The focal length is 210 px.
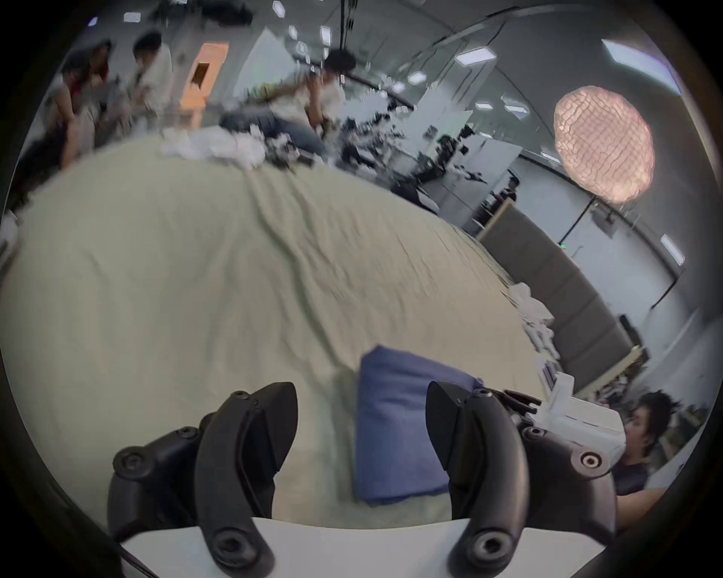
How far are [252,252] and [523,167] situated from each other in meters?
9.36

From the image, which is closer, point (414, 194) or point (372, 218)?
point (372, 218)

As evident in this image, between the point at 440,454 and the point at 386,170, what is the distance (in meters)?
4.43

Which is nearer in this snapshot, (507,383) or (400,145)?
(507,383)

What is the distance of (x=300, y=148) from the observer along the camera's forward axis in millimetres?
875

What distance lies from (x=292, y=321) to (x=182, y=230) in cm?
21.6

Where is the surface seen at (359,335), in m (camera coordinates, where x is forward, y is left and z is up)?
(0.267, 0.003, -0.058)

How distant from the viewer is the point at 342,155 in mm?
3526

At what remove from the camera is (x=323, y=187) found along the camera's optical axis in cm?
59.4

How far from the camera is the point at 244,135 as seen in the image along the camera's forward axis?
0.48 m

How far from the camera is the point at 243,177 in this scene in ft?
1.35

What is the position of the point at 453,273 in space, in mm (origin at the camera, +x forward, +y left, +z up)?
(606, -276, 50)

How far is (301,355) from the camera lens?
0.682 ft

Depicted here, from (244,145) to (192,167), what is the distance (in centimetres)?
18.6

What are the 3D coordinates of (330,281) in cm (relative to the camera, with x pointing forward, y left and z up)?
(30.8, 4.7, 1.1)

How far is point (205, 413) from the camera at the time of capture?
0.401ft

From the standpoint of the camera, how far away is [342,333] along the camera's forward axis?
25.4 cm

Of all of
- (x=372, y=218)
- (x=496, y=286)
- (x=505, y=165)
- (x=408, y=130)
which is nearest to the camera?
(x=372, y=218)

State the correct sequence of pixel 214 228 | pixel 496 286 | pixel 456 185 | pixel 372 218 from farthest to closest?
pixel 456 185 > pixel 496 286 > pixel 372 218 > pixel 214 228

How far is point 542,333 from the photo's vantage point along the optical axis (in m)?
0.69

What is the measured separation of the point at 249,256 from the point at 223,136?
53.6 centimetres

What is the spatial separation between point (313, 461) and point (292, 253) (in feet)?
0.89

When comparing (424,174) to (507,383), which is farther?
(424,174)
